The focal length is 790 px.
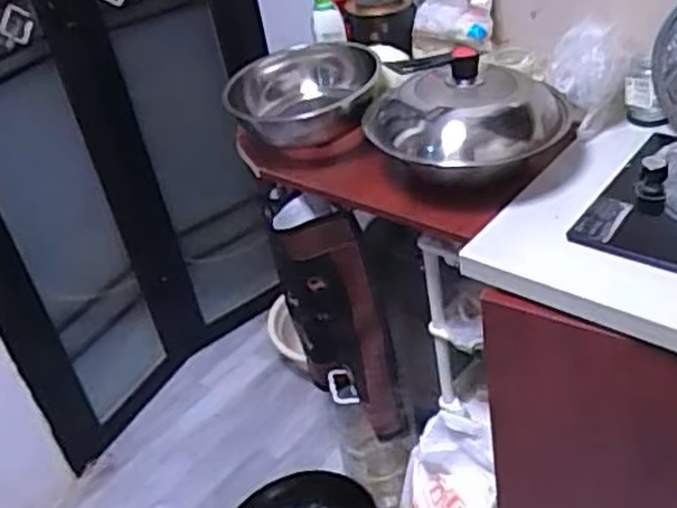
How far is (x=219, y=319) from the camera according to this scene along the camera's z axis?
2.04m

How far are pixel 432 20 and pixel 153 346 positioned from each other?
988mm

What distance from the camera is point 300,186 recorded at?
124.9cm

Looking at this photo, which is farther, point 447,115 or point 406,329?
point 406,329

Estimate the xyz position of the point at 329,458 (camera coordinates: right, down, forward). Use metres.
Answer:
(-0.012, 0.434, 1.735)

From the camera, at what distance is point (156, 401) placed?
1921mm

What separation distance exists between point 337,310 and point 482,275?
15.72 inches

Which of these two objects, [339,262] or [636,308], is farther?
[339,262]

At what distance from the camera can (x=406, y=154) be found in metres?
1.10

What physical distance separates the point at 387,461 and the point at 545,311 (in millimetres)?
695

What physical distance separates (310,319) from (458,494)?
0.41 metres

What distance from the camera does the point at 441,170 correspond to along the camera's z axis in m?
1.10

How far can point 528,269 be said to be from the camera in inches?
40.20

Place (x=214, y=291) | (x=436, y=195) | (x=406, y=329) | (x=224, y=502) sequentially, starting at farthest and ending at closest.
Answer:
1. (x=214, y=291)
2. (x=224, y=502)
3. (x=406, y=329)
4. (x=436, y=195)

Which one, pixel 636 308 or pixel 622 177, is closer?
pixel 636 308

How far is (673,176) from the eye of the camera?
1194mm

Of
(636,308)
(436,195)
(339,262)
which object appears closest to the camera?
(636,308)

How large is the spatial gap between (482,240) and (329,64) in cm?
42.0

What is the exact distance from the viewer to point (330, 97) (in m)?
1.33

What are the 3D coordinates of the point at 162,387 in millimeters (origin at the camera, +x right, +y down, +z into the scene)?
(-403, 310, 1958)

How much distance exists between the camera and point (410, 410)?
151.8 cm

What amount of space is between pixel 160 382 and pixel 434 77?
3.698 ft

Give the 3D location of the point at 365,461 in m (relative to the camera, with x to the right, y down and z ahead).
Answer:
(0.059, 0.409, 1.599)
